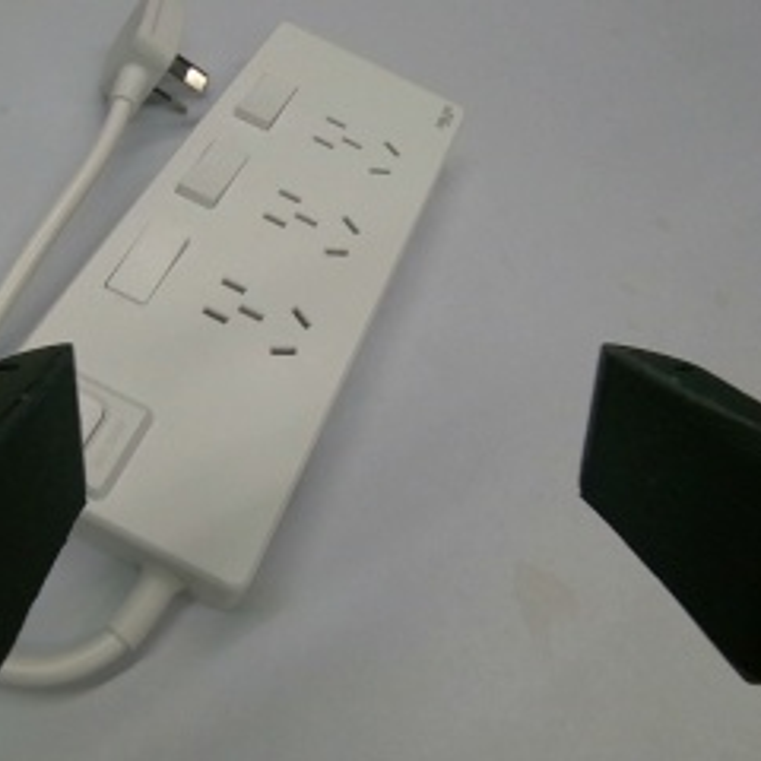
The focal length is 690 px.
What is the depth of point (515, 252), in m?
0.28
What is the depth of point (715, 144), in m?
0.35
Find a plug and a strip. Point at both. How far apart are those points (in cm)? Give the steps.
Plug: at (156, 49), depth ~ 24.7 cm
Strip: at (252, 299), depth ~ 21.3 cm
Gap in the image plane ~ 10.1 cm
Depth gap = 24.7 - 21.3 = 3.4 cm
Total distance = sqrt(gap in the image plane**2 + depth gap**2) = sqrt(10.1**2 + 3.4**2) = 10.7 cm
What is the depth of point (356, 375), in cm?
23.6
